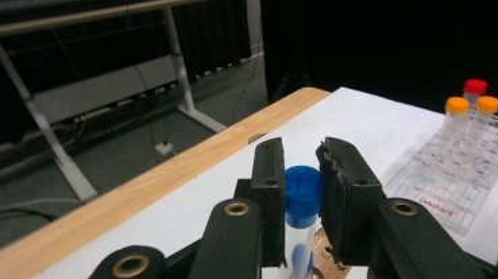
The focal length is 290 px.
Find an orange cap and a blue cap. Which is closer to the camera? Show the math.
Orange cap: pixel (489, 103), depth ~ 32.1 cm
Blue cap: pixel (304, 179), depth ~ 9.2 cm
Comparison: 9.2 < 32.1
Closer: blue cap
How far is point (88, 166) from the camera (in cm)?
149.2
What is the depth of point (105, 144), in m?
1.659
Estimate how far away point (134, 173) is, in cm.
143.0
